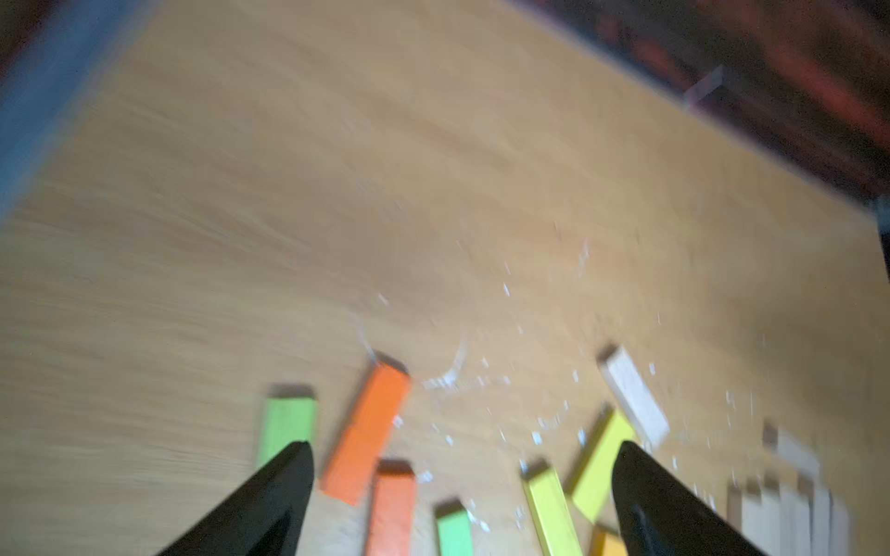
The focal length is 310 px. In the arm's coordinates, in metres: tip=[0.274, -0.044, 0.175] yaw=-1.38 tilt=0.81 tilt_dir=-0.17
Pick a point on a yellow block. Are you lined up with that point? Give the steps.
Yellow block: pixel (548, 506)
Going straight down, the gripper lands at: (382, 408)
Error right in the picture: about 0.142 m
Error up in the picture: about -0.077 m
Picture right, in the arm's axes = (cos(yaw), sin(yaw)) = (cos(-1.38), sin(-1.38)) = (0.190, -0.982)
Picture up, in the arm's axes = (-sin(yaw), cos(yaw)) = (0.982, 0.190)
Move = error right * picture right + error up * picture up = 0.142 * (0.190, -0.982) + (-0.077) * (0.982, 0.190) = (-0.049, -0.154) m
Target = tip + move = (0.274, -0.044) + (-0.049, -0.154) = (0.225, -0.198) m
Distance to move = sqrt((-0.049)^2 + (-0.154)^2) = 0.162 m
Lined up (within 0.02 m)? 0.162 >= 0.02, so no
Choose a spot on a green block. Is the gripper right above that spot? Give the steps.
Green block: pixel (289, 425)
Going straight down, the gripper lands at: (382, 408)
Error right in the picture: about -0.064 m
Error up in the picture: about -0.008 m
Picture right, in the arm's axes = (cos(yaw), sin(yaw)) = (cos(-1.38), sin(-1.38)) = (0.190, -0.982)
Picture up, in the arm's axes = (-sin(yaw), cos(yaw)) = (0.982, 0.190)
Move = error right * picture right + error up * picture up = -0.064 * (0.190, -0.982) + (-0.008) * (0.982, 0.190) = (-0.020, 0.061) m
Target = tip + move = (0.274, -0.044) + (-0.020, 0.061) = (0.254, 0.017) m
Distance to move = sqrt((-0.020)^2 + 0.061^2) = 0.064 m
Lined up (within 0.02 m)? 0.064 >= 0.02, so no
